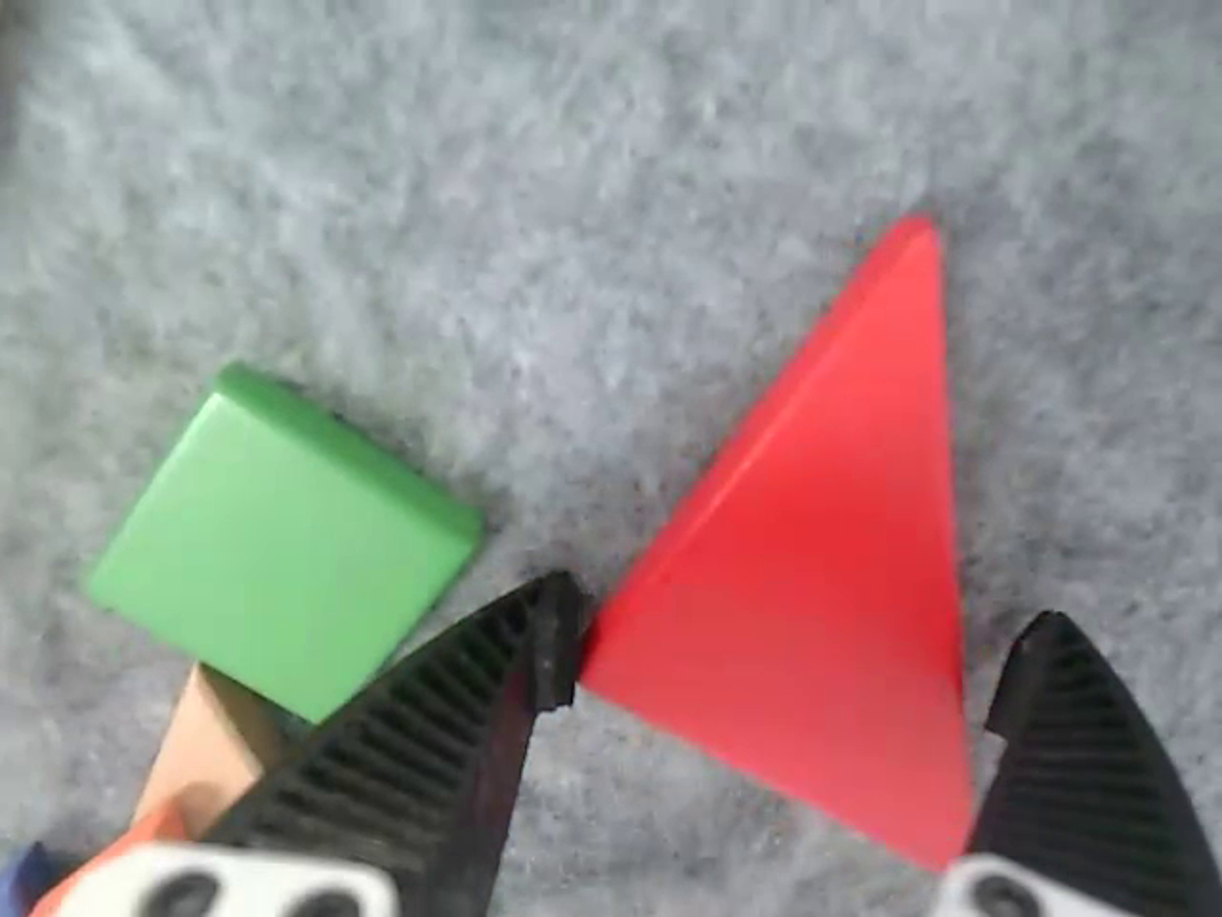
1. From this photo, how wide is the green square?
A: 6.9 cm
B: 13.3 cm
C: 1.8 cm
D: 3.5 cm
D
2. how far is the grey felt at [573, 191] from the green square at [285, 537] in real life
A: 11.5 cm
B: 2.5 cm
C: 5.3 cm
D: 24.7 cm
C
